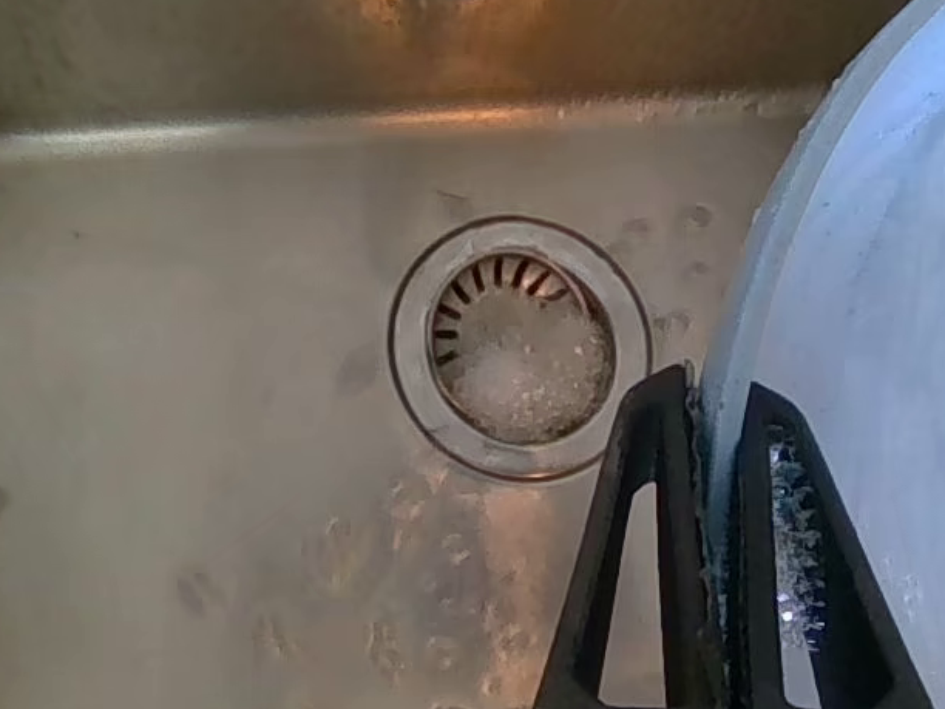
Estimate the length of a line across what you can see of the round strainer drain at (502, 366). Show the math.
Actual span ≈ 10.6 cm
Edge pixels: (453, 454), (576, 234)
Span in pixels = √((576 - 453)² + (454 - 234)²) = 252 px
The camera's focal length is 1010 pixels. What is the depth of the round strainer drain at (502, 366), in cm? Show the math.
Distance = focal length · actual span / span in pixels = 1010 · 10.6 / 252 = 42.5 cm
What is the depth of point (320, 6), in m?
0.32
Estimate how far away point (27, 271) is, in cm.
35.7
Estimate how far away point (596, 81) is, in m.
0.40
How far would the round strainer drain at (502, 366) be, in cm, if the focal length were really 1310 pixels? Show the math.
Distance = focal length · actual span / span in pixels = 1310 · 10.6 / 252 = 55.1 cm
